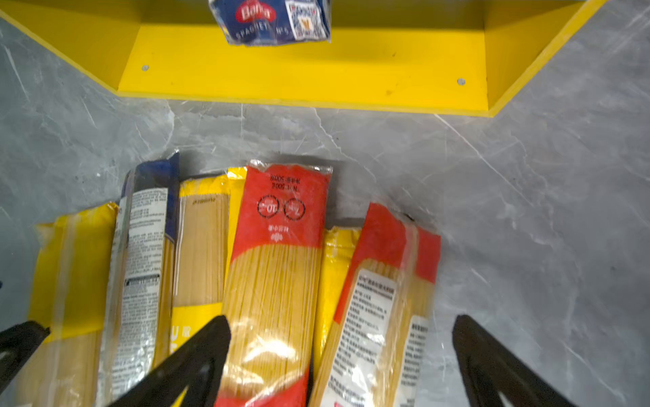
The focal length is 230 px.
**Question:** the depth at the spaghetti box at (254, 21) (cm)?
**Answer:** approximately 12.8cm

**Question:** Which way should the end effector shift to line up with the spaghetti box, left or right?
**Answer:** left

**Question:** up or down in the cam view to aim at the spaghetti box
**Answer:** up

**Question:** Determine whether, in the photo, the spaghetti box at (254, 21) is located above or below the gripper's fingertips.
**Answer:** above

